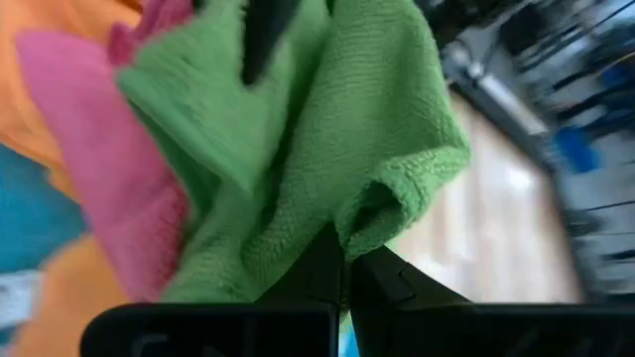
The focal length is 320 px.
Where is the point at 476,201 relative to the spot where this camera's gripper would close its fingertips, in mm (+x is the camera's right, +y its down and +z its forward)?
(206, 9, 318)

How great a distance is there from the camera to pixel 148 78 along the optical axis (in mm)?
77

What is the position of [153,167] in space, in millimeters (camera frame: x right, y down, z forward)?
(-71, -6, 141)

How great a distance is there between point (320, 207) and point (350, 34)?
58 mm

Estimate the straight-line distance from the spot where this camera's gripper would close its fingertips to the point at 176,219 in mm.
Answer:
71

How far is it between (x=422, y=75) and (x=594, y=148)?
197.24 inches

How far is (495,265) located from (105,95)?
422 mm

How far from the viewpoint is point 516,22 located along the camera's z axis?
13.628 ft

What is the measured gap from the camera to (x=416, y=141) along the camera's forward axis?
9.7cm

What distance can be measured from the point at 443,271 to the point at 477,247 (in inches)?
3.36

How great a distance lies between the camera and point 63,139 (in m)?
0.147

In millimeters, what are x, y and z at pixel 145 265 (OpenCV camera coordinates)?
(-71, 35, 134)

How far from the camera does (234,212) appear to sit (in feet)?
0.350

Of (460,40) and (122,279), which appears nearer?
(122,279)

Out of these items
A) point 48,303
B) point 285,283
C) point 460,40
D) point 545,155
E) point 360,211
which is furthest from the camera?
point 545,155

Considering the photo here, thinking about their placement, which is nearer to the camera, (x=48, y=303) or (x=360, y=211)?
(x=360, y=211)

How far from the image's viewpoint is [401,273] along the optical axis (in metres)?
0.070

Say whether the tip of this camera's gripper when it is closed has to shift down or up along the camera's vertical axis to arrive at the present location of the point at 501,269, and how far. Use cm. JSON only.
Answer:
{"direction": "down", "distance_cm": 8.9}

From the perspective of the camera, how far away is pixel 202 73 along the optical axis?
0.264 feet

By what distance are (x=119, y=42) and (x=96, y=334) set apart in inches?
7.05

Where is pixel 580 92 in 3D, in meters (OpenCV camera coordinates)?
(3.116, -1.035, 3.727)

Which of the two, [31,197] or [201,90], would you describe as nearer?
[201,90]

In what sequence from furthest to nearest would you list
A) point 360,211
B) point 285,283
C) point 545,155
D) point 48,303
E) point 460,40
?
point 545,155, point 460,40, point 48,303, point 360,211, point 285,283

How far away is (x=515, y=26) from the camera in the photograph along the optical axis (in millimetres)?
4170

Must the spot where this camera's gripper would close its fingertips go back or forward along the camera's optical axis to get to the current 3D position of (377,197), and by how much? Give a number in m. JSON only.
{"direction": "back", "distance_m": 0.025}

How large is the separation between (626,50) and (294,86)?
492.9cm

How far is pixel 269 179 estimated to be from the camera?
4.24 inches
